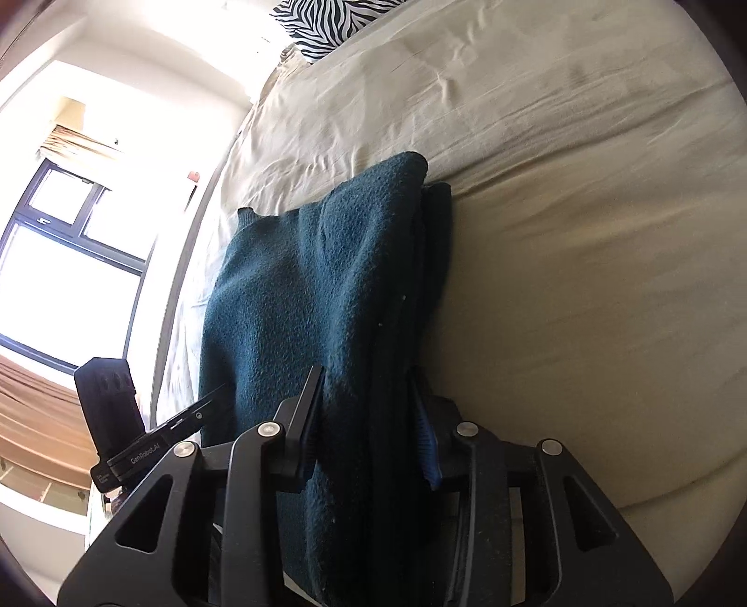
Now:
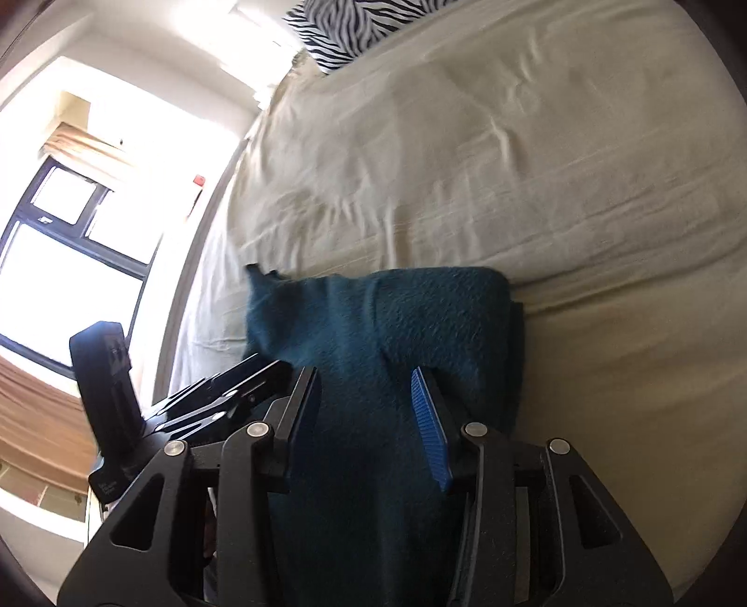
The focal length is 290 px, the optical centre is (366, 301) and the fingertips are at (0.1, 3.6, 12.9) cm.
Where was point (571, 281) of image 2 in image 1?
[489, 164]
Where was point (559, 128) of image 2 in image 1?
[489, 69]
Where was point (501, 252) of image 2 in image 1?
[434, 157]
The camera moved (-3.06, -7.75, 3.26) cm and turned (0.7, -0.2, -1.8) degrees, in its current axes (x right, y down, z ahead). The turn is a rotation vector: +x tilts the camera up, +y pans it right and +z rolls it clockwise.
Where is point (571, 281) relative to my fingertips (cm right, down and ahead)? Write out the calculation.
In image 1: (489, 164)
Lens distortion: too large to triangulate
Estimated depth ≈ 13.8 cm
Right of the camera ≈ 12.0 cm
Down from the camera ≈ -1.2 cm
From the fingertips = (right, down, depth) - fingertips = (12.0, -1.2, 13.8) - (0.1, 3.6, 12.9) = (11.9, -4.8, 0.9) cm
Is that point where the fingertips would close? no
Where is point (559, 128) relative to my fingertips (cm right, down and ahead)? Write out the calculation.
In image 1: (489, 69)
Lens distortion: too large to triangulate
Estimated depth ≈ 16.3 cm
Right of the camera ≈ 15.5 cm
Down from the camera ≈ -13.9 cm
From the fingertips = (right, down, depth) - fingertips = (15.5, -13.9, 16.3) - (0.1, 3.6, 12.9) = (15.4, -17.5, 3.4) cm
Is that point where the fingertips would close? no
